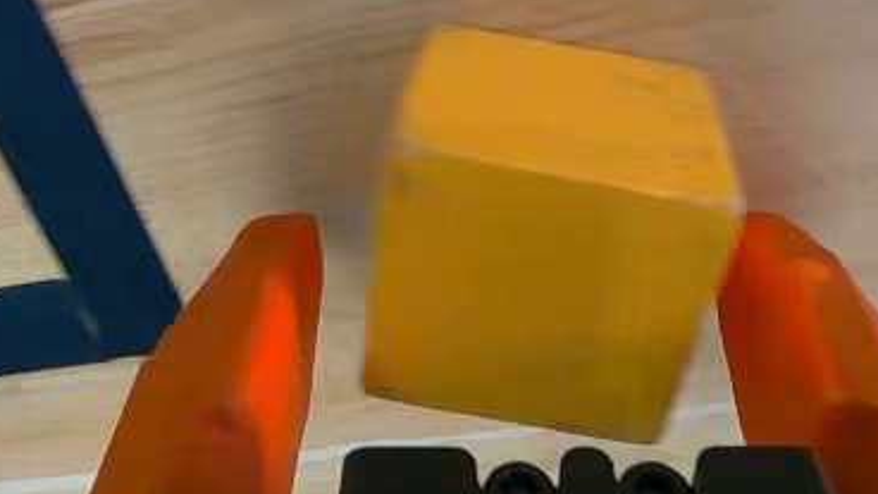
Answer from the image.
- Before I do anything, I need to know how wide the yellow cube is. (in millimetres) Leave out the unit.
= 42
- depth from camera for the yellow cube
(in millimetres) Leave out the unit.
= 108
